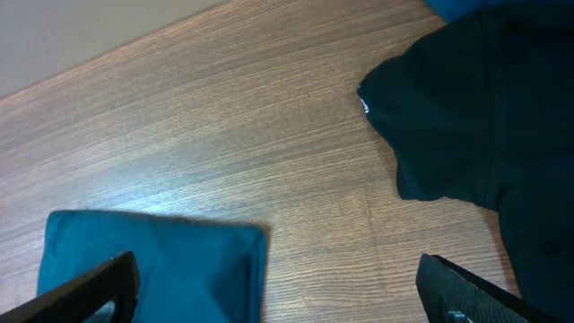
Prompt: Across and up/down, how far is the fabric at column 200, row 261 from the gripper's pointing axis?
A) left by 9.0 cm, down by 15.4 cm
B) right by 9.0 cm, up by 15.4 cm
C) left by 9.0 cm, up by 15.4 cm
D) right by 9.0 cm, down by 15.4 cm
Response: A

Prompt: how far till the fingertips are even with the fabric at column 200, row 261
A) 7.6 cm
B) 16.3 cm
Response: B

